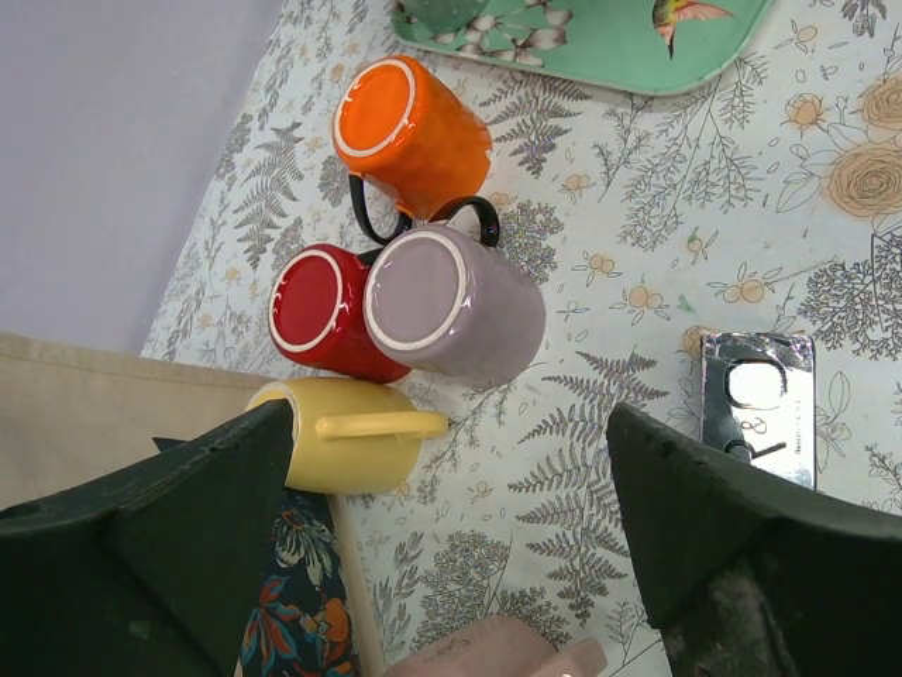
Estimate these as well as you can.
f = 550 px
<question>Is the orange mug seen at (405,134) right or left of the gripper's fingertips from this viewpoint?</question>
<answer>left</answer>
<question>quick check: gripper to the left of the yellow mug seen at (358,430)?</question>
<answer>nope</answer>
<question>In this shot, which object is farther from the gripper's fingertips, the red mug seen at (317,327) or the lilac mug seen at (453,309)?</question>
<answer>red mug</answer>
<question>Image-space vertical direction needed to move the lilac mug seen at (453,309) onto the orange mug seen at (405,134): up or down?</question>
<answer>up</answer>
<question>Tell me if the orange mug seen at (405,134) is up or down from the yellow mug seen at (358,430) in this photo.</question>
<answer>up</answer>
